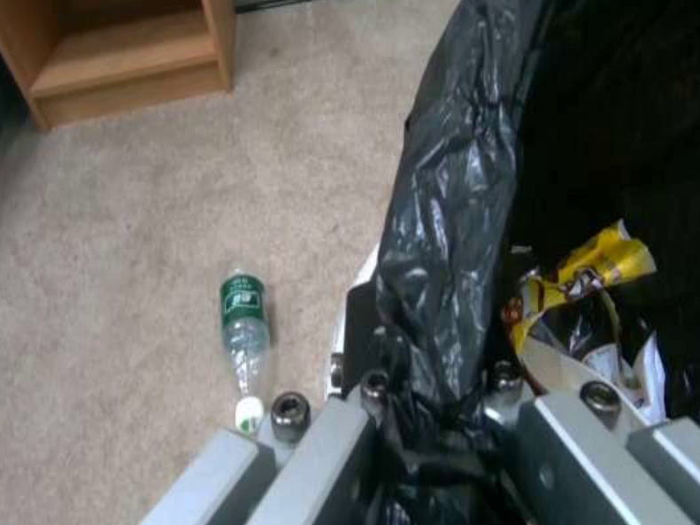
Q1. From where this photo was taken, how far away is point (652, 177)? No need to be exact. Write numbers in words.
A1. Twenty-one centimetres.

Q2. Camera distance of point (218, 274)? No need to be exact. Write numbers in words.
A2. Sixty-two centimetres.

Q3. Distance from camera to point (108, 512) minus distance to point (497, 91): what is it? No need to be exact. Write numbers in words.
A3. Thirty-five centimetres.

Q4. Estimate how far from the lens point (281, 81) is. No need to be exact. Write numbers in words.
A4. Ninety-one centimetres.

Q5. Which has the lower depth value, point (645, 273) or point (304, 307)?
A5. Point (645, 273).

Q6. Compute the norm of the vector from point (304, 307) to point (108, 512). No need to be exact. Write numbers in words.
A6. Twenty-seven centimetres.

